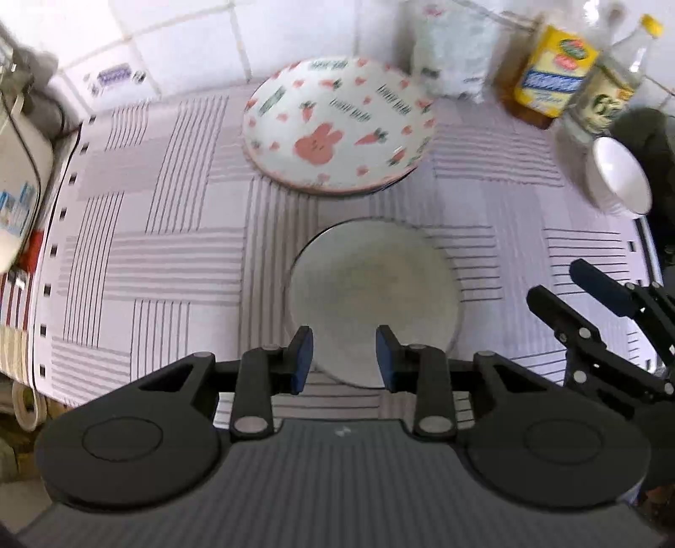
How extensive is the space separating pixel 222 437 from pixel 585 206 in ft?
1.47

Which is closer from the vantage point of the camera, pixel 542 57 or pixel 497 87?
pixel 542 57

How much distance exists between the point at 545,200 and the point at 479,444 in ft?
1.19

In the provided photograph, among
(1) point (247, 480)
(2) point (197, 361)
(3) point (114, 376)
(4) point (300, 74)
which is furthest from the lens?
(4) point (300, 74)

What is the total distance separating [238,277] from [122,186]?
208 mm

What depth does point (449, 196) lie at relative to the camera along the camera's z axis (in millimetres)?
316

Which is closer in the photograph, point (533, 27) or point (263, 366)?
point (263, 366)

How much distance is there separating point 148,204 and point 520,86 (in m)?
0.48

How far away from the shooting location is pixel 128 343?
0.864 ft

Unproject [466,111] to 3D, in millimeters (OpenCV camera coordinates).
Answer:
(165, -197, 356)

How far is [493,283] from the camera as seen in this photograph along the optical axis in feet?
0.94

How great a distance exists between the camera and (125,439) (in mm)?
47

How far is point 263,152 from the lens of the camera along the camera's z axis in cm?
28.9

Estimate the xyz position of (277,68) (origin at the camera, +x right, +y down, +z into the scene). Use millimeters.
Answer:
(-84, -259, 361)

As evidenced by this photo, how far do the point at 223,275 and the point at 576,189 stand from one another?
438mm

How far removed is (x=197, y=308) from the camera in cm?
27.7

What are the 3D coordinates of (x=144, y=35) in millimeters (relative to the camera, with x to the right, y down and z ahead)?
(-249, -288, 262)

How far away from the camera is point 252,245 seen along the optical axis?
29.7cm

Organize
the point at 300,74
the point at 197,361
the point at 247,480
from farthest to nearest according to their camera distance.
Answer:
the point at 300,74 > the point at 197,361 > the point at 247,480

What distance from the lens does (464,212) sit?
0.31 meters

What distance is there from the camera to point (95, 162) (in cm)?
32.7

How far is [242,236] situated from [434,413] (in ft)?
0.89

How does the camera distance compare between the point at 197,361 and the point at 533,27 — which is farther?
the point at 533,27
